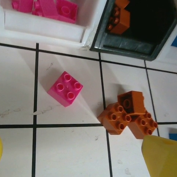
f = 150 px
### What advance is still needed to bring the fingertips level with the pink brick at (65, 88)?
0.089 meters

